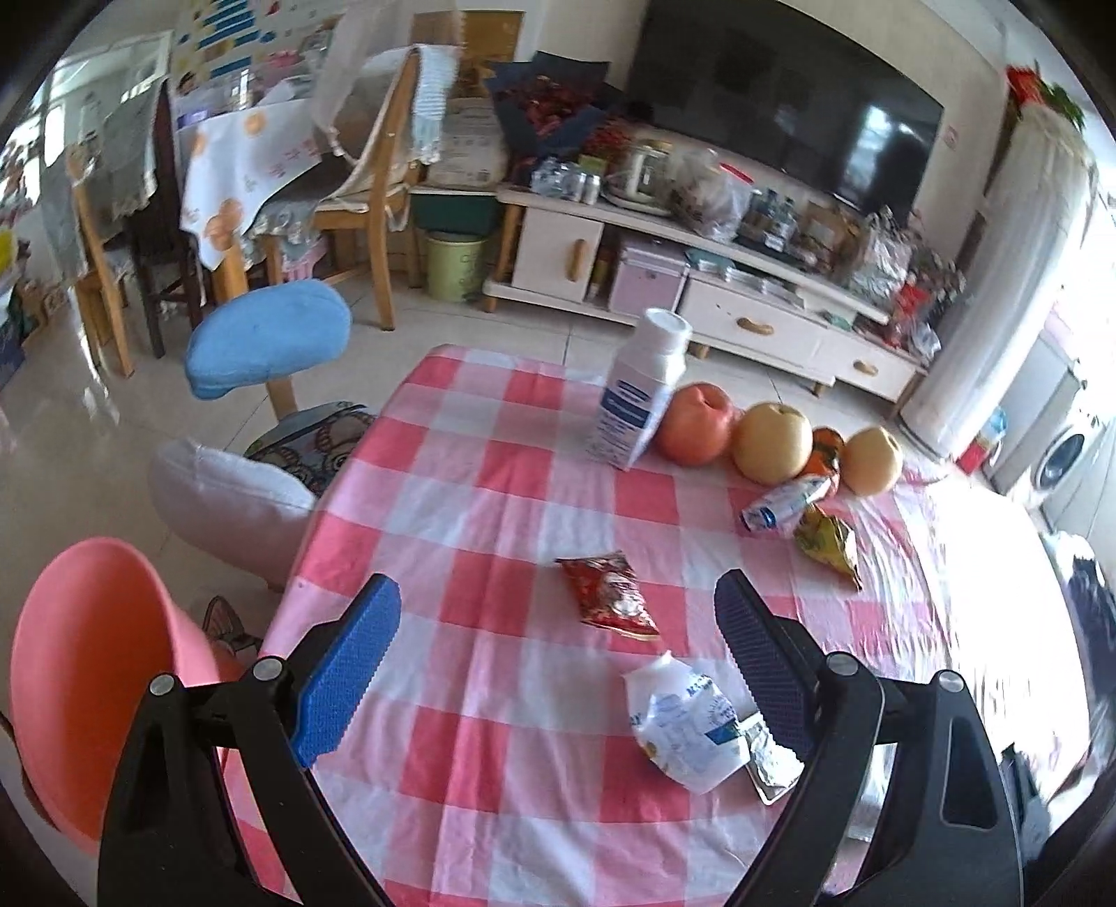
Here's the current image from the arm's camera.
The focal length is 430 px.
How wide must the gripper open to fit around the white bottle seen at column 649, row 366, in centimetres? 5.1 centimetres.
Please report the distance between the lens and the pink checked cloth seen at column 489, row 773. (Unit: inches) 7.4 inches.
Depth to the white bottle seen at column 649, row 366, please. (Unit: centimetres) 30.4 centimetres.
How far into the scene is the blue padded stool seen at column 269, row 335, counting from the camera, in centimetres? 47.0 centimetres.
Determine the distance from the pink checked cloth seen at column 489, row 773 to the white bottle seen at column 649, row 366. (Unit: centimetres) 28.6 centimetres.
